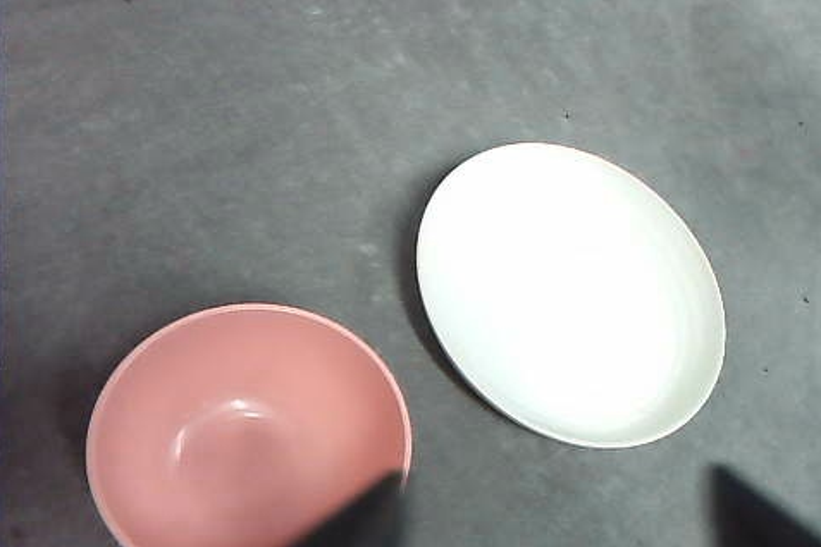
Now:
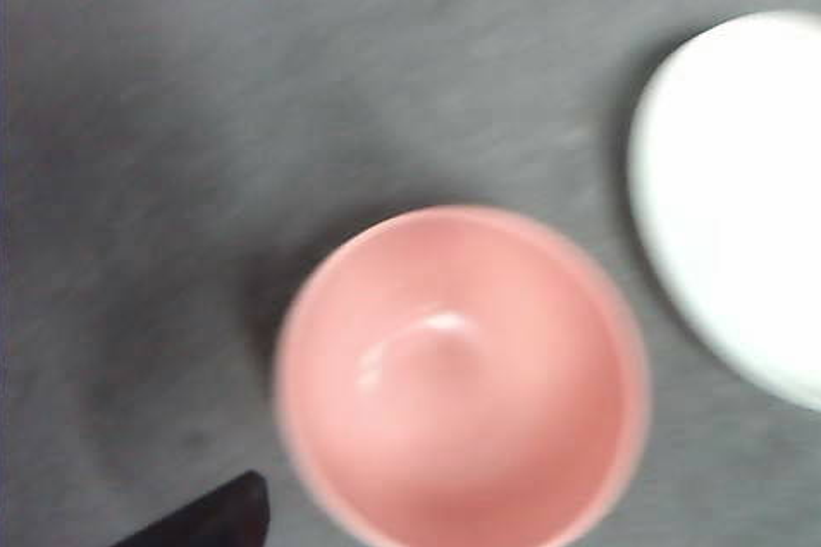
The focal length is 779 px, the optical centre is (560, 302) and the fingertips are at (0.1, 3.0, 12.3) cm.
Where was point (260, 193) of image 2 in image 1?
[83, 315]
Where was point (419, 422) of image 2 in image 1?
[225, 492]
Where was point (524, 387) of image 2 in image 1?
[320, 453]
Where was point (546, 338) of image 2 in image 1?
[339, 409]
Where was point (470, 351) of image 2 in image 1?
[270, 427]
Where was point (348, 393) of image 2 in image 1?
[156, 470]
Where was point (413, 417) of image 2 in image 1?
[220, 488]
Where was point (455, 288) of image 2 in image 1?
[253, 371]
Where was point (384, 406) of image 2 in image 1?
[192, 480]
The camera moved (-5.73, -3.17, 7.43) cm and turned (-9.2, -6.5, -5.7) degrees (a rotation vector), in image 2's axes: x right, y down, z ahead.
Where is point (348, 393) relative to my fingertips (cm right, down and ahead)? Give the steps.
In image 1: (156, 470)
Lens distortion: small
Without the rotation = (156, 470) rotated by (9.2, 6.5, 5.7) degrees = (261, 304)
Shift in y = 304 - 393 = -89 px
Pixels from centre = 304 - 302 = 2 px
Depth = (focal length · move down - pixels from centre · move ahead) / shift = (779 · (-3.17) - 2 · 7.43) / (-89) = (-2469.43 - 14.86) / (-89) = -2484.29 / (-89) = 27.9 cm
Right of the camera = (x - centre x) · depth / focal length = (348 - 560) · 27.9 / 779 = -7.6 cm
Down from the camera = (y - centre y) · depth / focal length = (393 - 302) · 27.9 / 779 = 3.3 cm
Offset = (right, down, depth) - fingertips = (-7.6, 3.3, 27.9) - (0.1, 3.0, 12.3) = (-7.7, 0.3, 15.6) cm
Between the fingers? no
